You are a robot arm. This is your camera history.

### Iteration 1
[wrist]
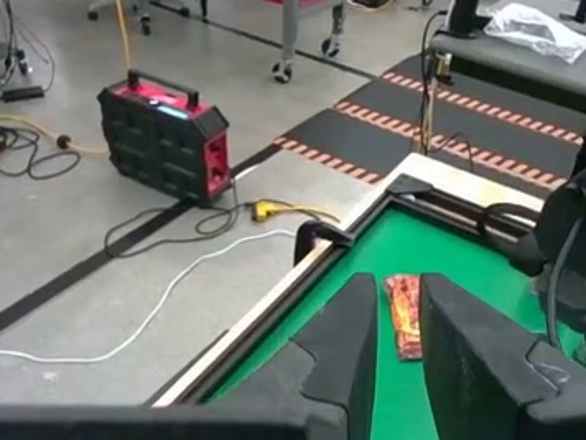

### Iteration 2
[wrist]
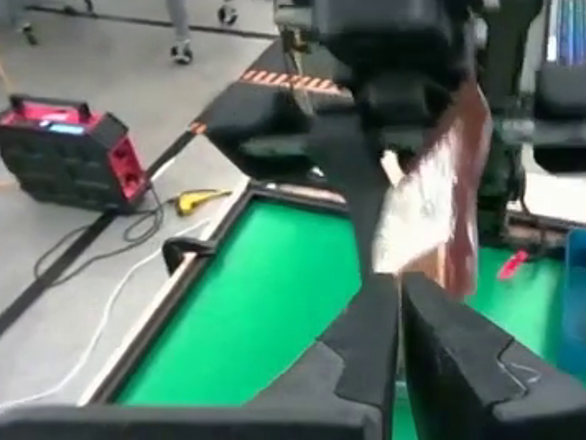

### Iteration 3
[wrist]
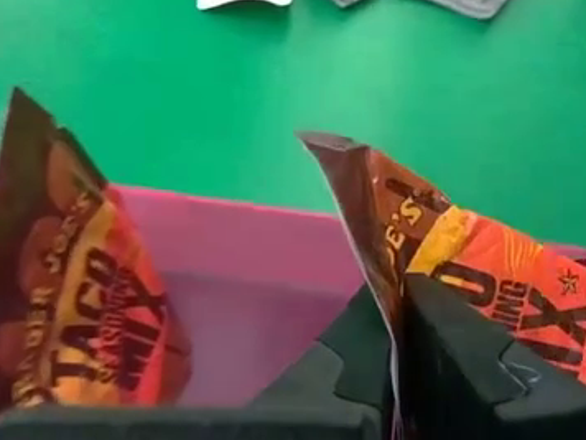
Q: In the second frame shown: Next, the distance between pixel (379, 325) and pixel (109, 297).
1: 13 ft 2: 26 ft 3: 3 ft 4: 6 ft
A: 4: 6 ft
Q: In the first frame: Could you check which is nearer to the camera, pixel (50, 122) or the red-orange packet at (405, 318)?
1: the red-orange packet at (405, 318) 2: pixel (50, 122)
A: 1: the red-orange packet at (405, 318)
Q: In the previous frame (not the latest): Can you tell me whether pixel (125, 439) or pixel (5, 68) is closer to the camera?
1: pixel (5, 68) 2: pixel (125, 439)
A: 2: pixel (125, 439)
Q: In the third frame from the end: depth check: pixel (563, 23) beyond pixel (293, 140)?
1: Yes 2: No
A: 2: No
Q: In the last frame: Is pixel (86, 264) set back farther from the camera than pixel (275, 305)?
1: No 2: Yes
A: 1: No
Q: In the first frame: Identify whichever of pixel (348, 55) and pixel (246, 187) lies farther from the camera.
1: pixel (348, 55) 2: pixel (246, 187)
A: 1: pixel (348, 55)
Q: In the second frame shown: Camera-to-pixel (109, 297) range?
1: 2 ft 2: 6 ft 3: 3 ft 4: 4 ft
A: 2: 6 ft
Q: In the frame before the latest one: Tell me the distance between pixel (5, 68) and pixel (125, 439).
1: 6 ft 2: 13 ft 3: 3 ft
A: 2: 13 ft
